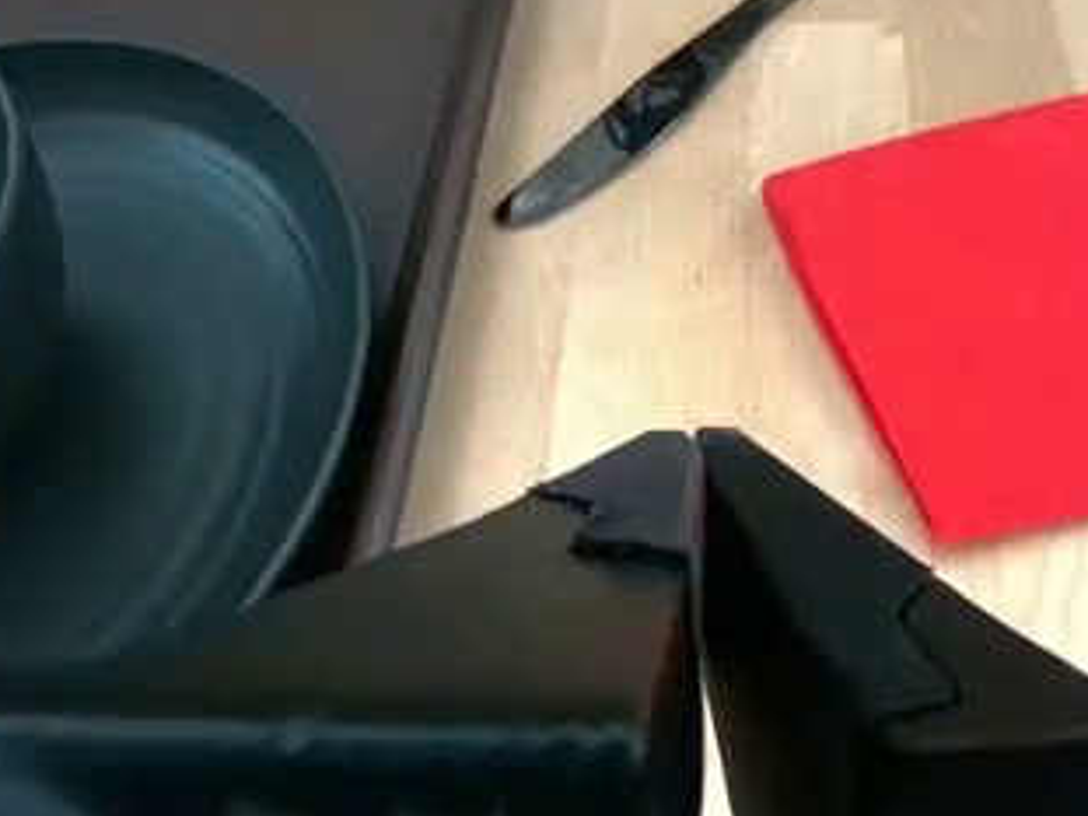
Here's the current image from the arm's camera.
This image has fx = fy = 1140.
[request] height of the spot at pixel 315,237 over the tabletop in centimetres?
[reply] 2.4
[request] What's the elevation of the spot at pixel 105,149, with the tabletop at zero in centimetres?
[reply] 2.0
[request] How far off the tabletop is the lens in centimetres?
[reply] 24.1
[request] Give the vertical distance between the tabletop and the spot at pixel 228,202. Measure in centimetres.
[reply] 2.0
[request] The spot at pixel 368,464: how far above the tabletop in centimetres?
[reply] 2.2
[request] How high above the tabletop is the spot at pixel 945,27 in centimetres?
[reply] 0.0
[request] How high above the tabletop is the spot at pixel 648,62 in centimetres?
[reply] 0.0
